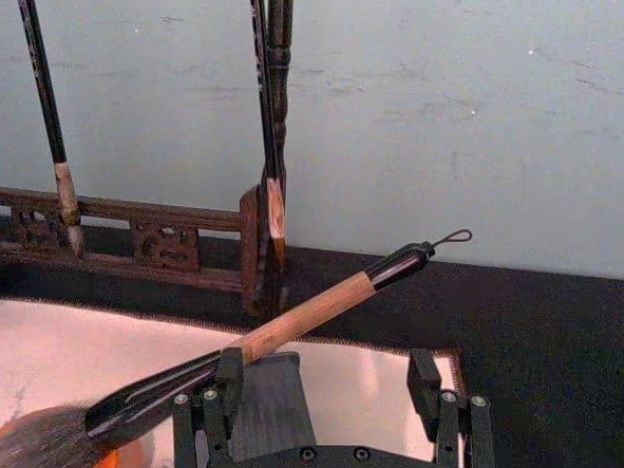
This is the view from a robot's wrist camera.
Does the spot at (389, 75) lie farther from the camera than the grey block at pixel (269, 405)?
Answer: Yep.
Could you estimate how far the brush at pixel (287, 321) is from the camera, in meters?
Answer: It's about 0.211 m away.
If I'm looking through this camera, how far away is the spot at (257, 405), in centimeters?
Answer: Around 21.3 cm.
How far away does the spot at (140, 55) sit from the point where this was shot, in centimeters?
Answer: Close to 39.1 cm.
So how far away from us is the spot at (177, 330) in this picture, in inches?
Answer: It's about 12.7 in away.
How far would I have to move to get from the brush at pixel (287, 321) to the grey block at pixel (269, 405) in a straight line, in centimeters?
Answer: About 4.4 cm, straight-line.
